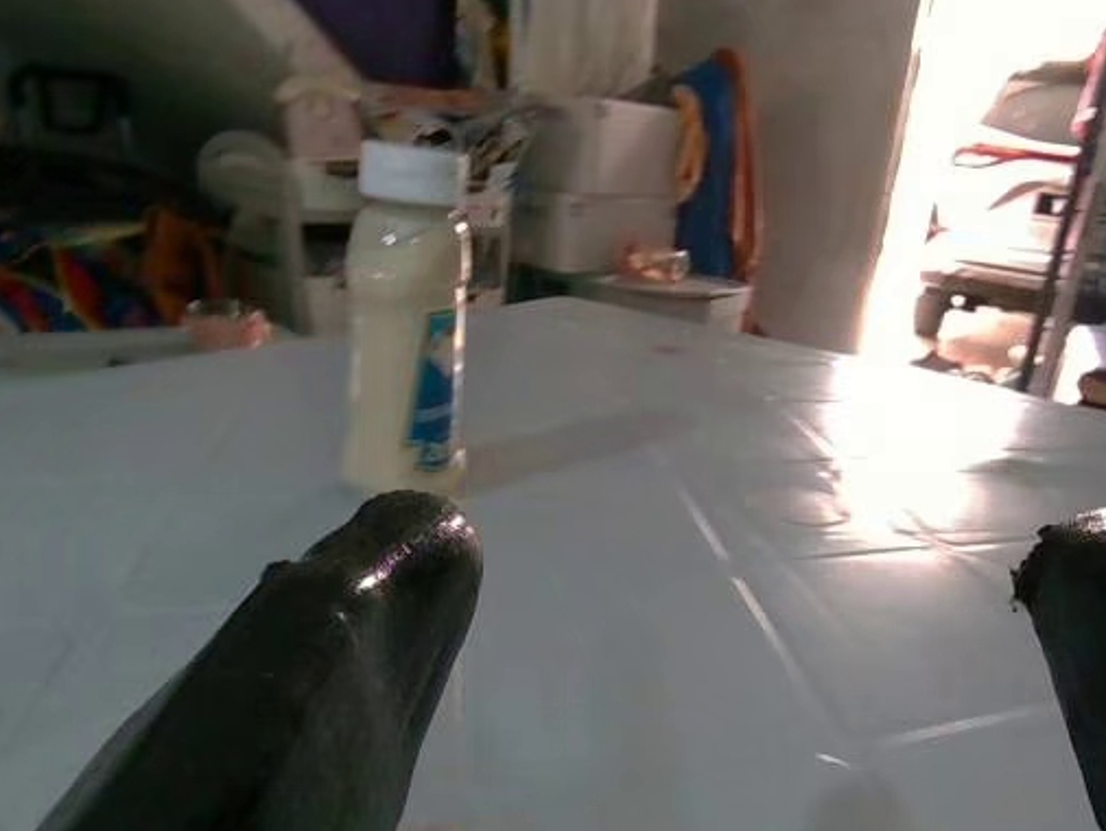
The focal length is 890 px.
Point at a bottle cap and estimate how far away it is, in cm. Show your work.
Location: (396, 173)
Opposite edges: (361, 168), (467, 181)
Apparent span = sqrt((467 - 361)^2 + (181 - 168)^2) = 107 px
Actual span: about 3.8 cm
Depth = focal length * actual span / apparent span = 890 * 3.8 / 107 = 31.6 cm
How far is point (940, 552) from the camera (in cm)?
39.9
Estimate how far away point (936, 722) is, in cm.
26.9
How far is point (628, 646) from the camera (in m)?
0.290
